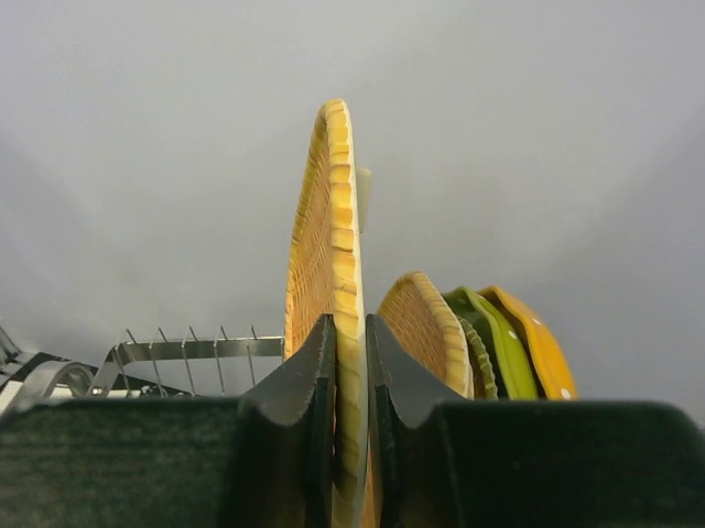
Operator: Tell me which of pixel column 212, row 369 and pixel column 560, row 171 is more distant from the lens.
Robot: The farther one is pixel column 212, row 369.
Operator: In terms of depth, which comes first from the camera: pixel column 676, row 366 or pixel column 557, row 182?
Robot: Pixel column 557, row 182.
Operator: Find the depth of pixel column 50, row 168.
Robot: It's 555 millimetres away.
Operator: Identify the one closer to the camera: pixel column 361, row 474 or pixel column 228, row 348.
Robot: Pretty sure it's pixel column 361, row 474.
